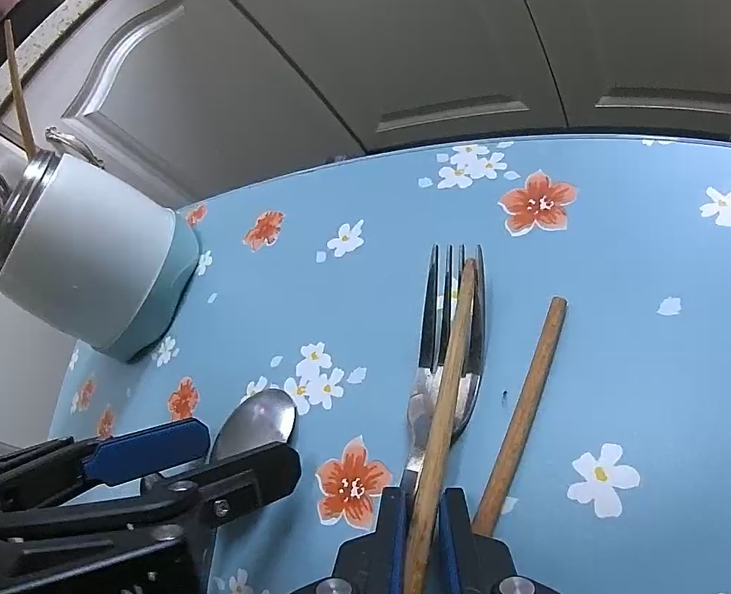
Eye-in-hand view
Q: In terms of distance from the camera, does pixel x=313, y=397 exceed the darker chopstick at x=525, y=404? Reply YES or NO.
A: YES
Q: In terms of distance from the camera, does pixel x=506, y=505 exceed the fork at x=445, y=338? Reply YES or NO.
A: NO
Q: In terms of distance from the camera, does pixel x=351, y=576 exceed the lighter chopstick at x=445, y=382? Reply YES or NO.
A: NO
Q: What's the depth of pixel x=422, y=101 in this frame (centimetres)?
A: Somewhere near 83.1 cm.
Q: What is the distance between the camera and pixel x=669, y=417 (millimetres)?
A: It's roughly 100 mm from the lens.
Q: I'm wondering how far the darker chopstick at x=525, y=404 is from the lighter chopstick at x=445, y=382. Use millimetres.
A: Close to 25 mm.
